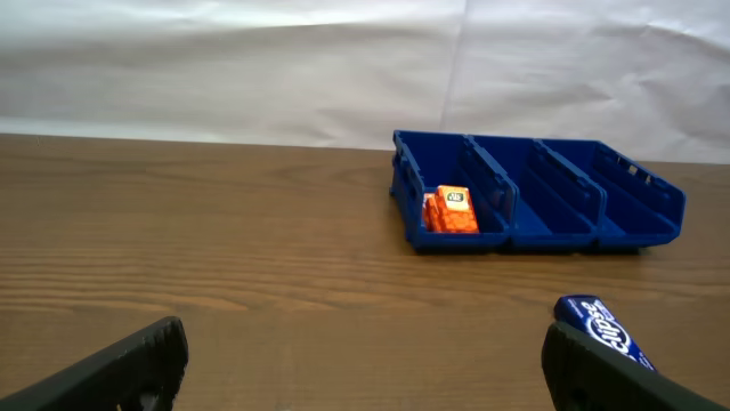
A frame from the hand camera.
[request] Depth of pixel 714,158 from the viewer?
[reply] Looks like 69.4 cm.
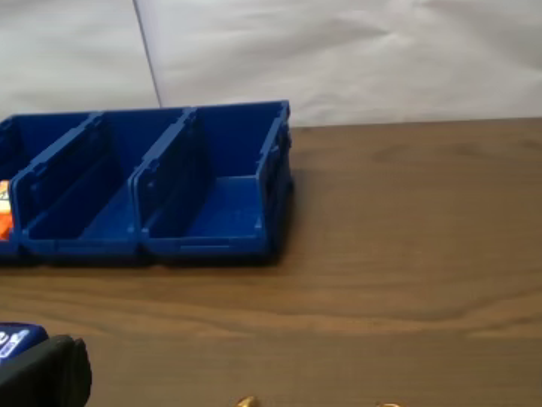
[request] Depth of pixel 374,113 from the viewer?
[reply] Looks like 58.6 cm.
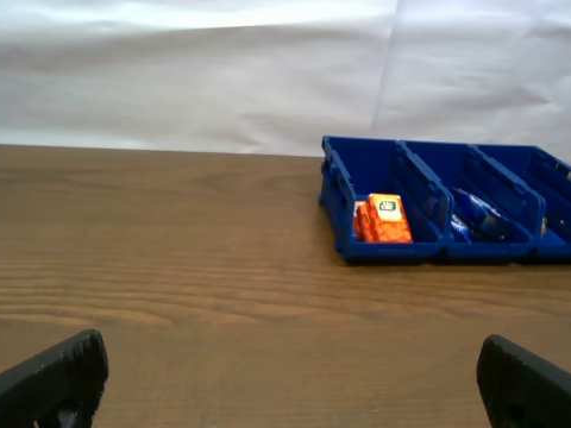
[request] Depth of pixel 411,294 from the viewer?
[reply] Looks like 36.7 cm.
